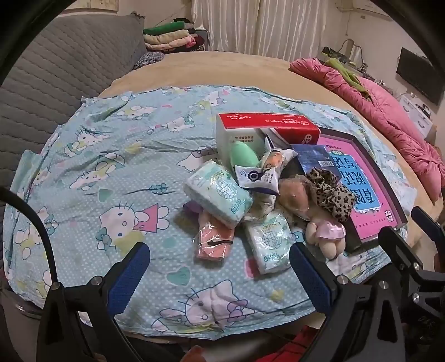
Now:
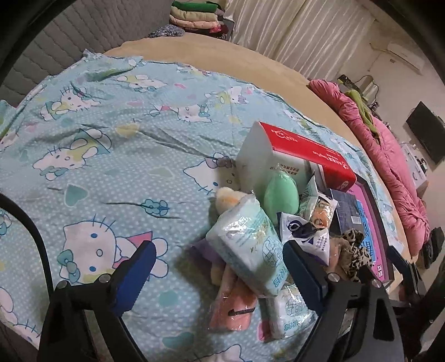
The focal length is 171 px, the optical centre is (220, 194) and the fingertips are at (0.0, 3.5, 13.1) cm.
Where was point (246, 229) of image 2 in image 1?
[204, 176]
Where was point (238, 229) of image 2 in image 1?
[198, 178]
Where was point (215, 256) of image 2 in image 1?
[198, 206]
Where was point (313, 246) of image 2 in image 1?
[262, 181]
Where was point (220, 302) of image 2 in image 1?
[201, 236]
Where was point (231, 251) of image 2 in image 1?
[196, 192]
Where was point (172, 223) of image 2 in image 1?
[170, 196]
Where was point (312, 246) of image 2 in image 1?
[261, 182]
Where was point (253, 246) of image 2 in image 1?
[208, 185]
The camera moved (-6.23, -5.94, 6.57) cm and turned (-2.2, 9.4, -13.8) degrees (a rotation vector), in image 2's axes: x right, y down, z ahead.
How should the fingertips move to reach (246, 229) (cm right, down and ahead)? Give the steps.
Match in image 1: (204, 176)
Lens distortion: small
With the camera's turn undone = (204, 176) rotated by (2.2, -9.4, 13.8) degrees = (181, 162)
Disparity in y = 162 - 229 = -67 px
Pixels from centre = 162 - 194 = -32 px
Depth = (focal length * move down - pixels from centre * move ahead) / disparity = (171 * (-5.94) - (-32) * 6.57) / (-67) = (-1015.74 - (-210.24)) / (-67) = -805.5 / (-67) = 12.0 cm
Right of the camera = (x - centre x) * depth / focal length = (246 - 220) * 12.0 / 171 = 1.8 cm
Down from the camera = (y - centre y) * depth / focal length = (229 - 194) * 12.0 / 171 = 2.5 cm
From the fingertips = (right, down, depth) - fingertips = (1.8, 2.5, 12.0) - (0.0, 3.5, 13.1) = (1.8, -1.0, -1.1) cm
Between the fingers? maybe
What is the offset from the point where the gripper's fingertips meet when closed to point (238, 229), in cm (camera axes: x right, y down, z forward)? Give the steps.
Match in image 1: (198, 178)
Lens distortion: small
With the camera's turn undone = (198, 178) rotated by (2.2, -9.4, 13.8) degrees = (174, 162)
Disparity in y = 162 - 229 = -67 px
Pixels from centre = 162 - 194 = -32 px
Depth = (focal length * move down - pixels from centre * move ahead) / disparity = (171 * (-5.94) - (-32) * 6.57) / (-67) = (-1015.74 - (-210.24)) / (-67) = -805.5 / (-67) = 12.0 cm
Right of the camera = (x - centre x) * depth / focal length = (238 - 220) * 12.0 / 171 = 1.3 cm
Down from the camera = (y - centre y) * depth / focal length = (229 - 194) * 12.0 / 171 = 2.5 cm
From the fingertips = (right, down, depth) - fingertips = (1.3, 2.5, 12.0) - (0.0, 3.5, 13.1) = (1.3, -1.0, -1.1) cm
Between the fingers? maybe
